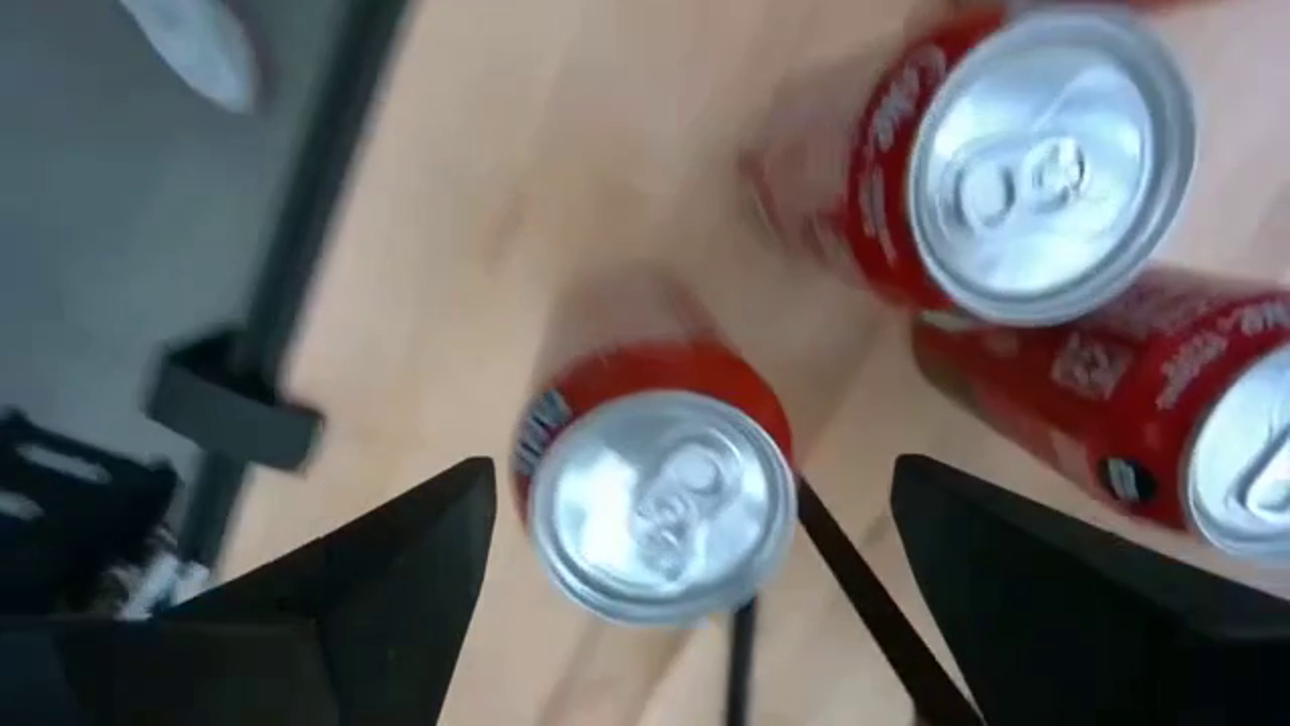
What's the range from the camera to the silver can at (666, 491) (mm)? Roughly is fine. Answer in JSON. -> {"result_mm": 128}
What width must the gripper clear to close on the silver can at (666, 491) (mm)? Roughly is fine. Answer in JSON. -> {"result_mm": 54}
